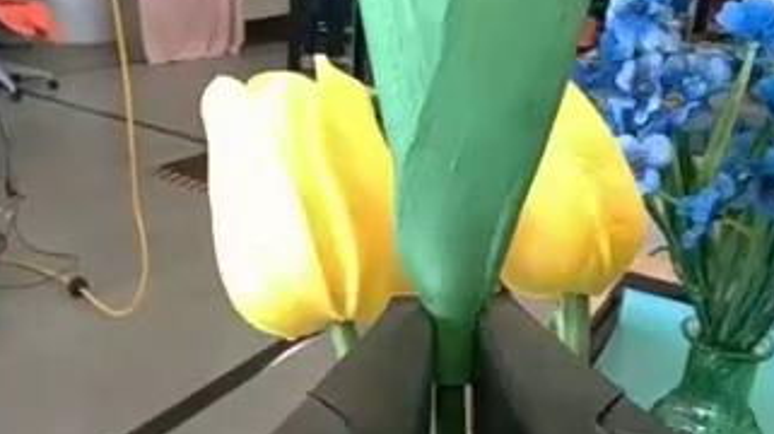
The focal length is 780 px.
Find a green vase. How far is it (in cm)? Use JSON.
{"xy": [705, 411], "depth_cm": 44.2}
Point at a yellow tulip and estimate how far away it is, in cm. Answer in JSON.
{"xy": [302, 177], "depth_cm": 12.5}
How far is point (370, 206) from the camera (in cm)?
12.6
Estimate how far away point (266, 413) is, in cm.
200.7
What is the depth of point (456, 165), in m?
0.09
